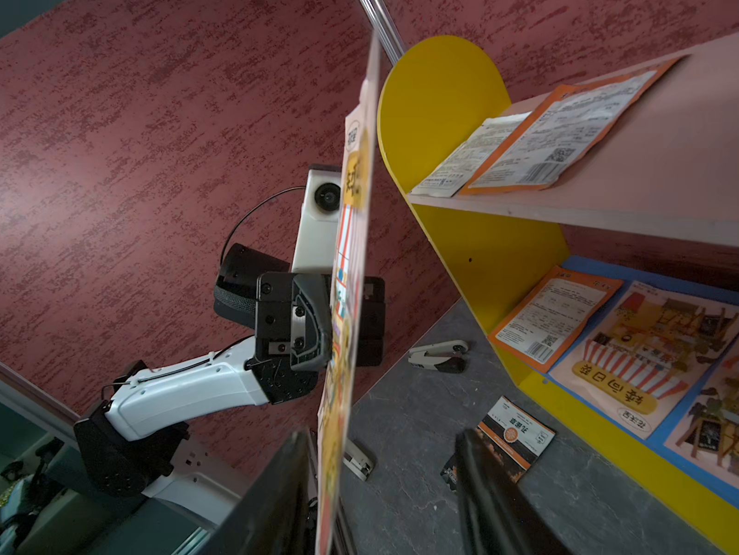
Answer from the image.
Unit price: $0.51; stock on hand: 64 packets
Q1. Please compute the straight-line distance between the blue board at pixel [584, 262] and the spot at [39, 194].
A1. Around 0.959 meters, point to point.

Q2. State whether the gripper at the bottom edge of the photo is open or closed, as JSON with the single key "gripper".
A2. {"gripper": "open"}

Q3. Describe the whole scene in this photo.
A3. A white and black robot arm holds up a thin, colorful printed packet or sheet that is seen almost edge-on, in front of a reddish textured wall. On the right is a shelf unit with a yellow side panel, holding orange and white packets on its upper shelf and more printed packets below. Two staplers and a dark packet with an orange and white label lie on the grey surface.

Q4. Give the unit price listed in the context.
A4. The unit price is $0.51.

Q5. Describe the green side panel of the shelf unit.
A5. The side panel of the shelf unit is yellow, not green, and has a rounded end.

